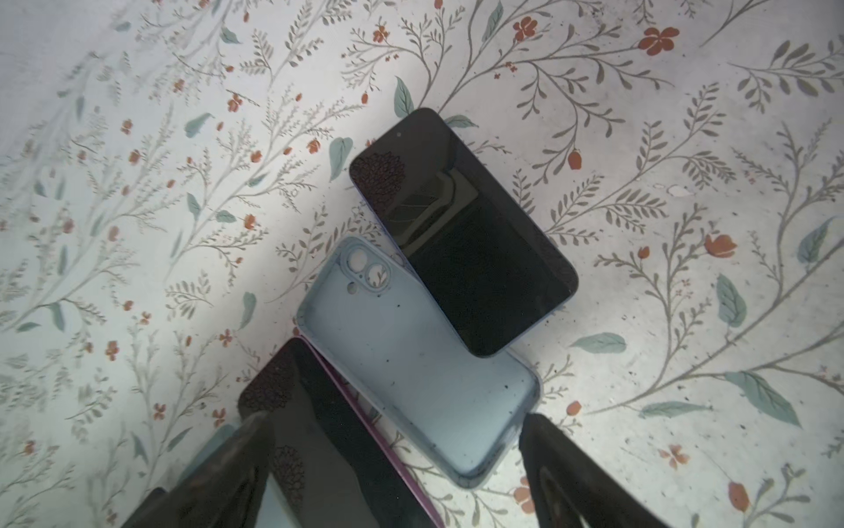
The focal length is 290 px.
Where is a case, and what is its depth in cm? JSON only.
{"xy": [458, 400], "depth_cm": 17.4}
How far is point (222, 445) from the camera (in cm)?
7.8
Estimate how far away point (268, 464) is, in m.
0.091
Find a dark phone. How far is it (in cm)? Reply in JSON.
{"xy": [493, 272], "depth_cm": 17.1}
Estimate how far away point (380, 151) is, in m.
0.202
